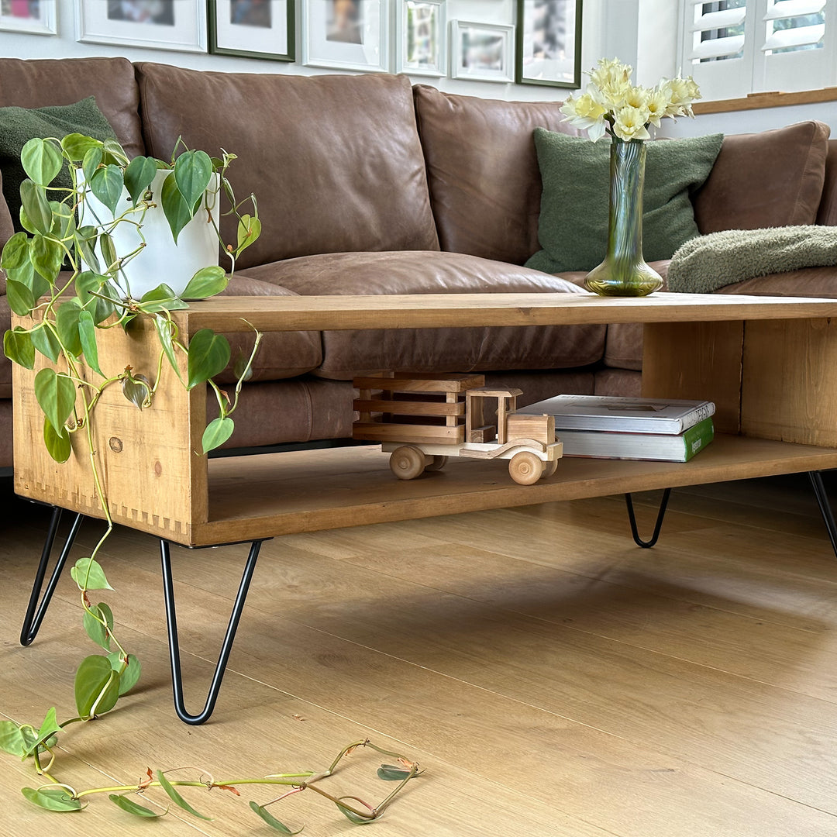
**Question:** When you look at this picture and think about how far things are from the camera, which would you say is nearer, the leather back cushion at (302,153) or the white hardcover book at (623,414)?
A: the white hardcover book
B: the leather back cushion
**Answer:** A: the white hardcover book

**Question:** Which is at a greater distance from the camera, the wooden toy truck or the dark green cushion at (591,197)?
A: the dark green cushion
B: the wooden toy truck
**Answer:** A: the dark green cushion

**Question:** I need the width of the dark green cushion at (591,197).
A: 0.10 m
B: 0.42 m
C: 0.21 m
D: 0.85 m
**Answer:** B: 0.42 m

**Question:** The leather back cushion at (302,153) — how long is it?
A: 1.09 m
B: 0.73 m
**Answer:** B: 0.73 m

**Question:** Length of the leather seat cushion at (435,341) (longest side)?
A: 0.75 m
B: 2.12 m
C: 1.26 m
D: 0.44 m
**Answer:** A: 0.75 m

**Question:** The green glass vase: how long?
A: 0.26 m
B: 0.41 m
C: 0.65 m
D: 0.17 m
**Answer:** A: 0.26 m

